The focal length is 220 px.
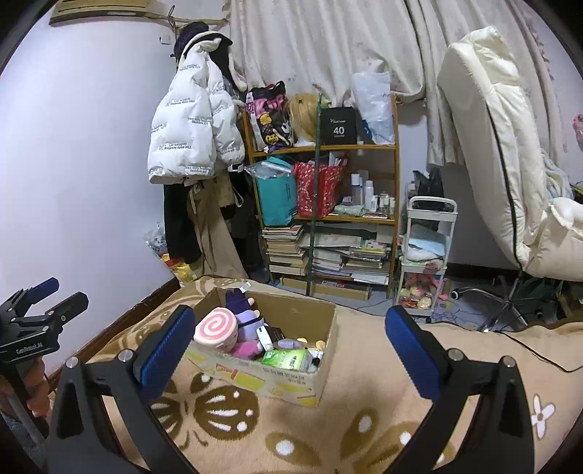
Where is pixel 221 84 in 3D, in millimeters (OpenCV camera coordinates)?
(-334, -761, 854)

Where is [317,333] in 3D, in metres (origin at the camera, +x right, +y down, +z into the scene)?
(0.050, 0.171, 0.393)

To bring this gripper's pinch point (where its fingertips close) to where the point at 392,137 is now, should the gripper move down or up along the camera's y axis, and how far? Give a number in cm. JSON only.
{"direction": "up", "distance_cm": 46.4}

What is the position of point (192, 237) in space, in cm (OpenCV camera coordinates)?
(-53.0, -2.3, 113.3)

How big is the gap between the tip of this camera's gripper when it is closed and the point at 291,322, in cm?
30.0

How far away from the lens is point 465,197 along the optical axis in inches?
36.51

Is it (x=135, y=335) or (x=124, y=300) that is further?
(x=124, y=300)

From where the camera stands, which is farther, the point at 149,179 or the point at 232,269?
the point at 232,269

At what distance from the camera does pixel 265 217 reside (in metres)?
1.12

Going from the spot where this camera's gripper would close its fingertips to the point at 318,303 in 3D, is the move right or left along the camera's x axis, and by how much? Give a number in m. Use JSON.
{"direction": "right", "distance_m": 0.047}

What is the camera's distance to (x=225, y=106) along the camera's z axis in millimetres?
869

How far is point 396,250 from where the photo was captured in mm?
961

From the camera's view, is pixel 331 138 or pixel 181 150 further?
pixel 331 138

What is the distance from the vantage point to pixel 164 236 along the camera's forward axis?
3.768 feet

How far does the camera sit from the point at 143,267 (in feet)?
3.79

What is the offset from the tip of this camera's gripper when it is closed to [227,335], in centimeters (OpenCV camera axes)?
(-9.7, 10.7, 18.7)

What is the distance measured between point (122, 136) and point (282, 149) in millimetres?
935

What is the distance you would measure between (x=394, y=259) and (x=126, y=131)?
160.3 cm

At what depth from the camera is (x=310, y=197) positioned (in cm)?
101.8

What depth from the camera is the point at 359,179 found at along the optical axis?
3.235 ft

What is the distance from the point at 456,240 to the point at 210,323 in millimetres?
1324

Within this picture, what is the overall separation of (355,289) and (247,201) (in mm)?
771

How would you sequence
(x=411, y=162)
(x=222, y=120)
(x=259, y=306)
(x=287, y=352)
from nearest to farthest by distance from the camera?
(x=287, y=352) < (x=259, y=306) < (x=222, y=120) < (x=411, y=162)

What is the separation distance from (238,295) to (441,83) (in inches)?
44.05

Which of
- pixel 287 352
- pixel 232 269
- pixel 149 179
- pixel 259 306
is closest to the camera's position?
pixel 287 352

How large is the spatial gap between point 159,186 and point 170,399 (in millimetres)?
1227

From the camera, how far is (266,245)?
1.22m
